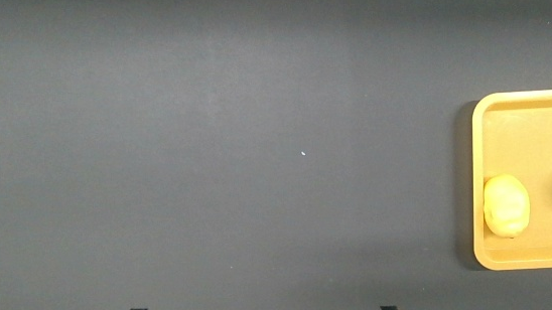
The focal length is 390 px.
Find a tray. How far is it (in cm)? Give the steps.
Position in the image: (534, 136)
Edges: (540, 90), (542, 266)
Size in pixels = √((542 − 540)² + (266 − 90)²) = 176 px
Actual size ≈ 26.4 cm
Distance = focal length × actual size ÷ size in pixels = 390 × 26.4 ÷ 176 = 58.5 cm
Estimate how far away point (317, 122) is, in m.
0.601
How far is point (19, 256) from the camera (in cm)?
63.6
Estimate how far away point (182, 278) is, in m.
0.631
